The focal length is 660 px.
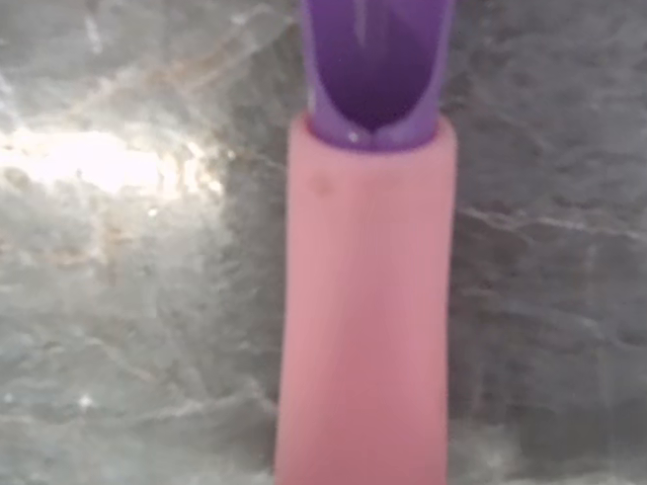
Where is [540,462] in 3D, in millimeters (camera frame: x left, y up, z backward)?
(-34, -31, -104)

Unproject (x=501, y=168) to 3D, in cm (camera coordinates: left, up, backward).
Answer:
(-2.2, 0.9, -8.0)

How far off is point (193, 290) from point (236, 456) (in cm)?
3.0

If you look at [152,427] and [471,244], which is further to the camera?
[152,427]

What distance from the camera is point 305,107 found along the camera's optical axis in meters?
0.078

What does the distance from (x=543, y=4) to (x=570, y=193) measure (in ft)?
0.074

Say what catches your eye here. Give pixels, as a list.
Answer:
- pink handle (363,363)

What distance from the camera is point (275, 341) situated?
97 mm

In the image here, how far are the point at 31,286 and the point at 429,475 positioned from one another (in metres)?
0.058

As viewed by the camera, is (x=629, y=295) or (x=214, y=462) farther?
(x=214, y=462)

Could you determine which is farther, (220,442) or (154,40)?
(220,442)

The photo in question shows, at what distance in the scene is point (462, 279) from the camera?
3.47 inches

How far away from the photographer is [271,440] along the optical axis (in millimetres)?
107

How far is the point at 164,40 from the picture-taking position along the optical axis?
0.076 metres

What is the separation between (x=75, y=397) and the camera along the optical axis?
0.106 m

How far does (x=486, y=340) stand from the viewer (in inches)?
3.66

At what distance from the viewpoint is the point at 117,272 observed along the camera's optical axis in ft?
0.306

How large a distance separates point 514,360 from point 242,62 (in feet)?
0.176
